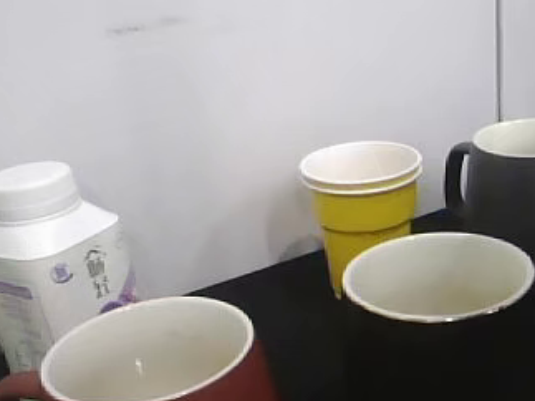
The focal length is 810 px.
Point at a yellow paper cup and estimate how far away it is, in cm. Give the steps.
Pixel: (361, 201)
Edges: (319, 224), (416, 197)
Size in pixels = √((416 - 319)² + (224 - 197)²) = 101 px
Real size ≈ 6.0 cm
Distance = focal length × real size / size in pixels = 810 × 6.0 / 101 = 48.1 cm
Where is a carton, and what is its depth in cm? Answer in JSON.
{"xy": [40, 259], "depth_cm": 36.1}
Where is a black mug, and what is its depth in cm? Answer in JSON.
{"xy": [448, 323], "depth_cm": 30.5}
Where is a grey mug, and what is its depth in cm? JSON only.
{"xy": [519, 173], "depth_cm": 47.1}
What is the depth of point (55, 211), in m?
0.371
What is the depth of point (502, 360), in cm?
31.5
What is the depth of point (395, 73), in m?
0.560
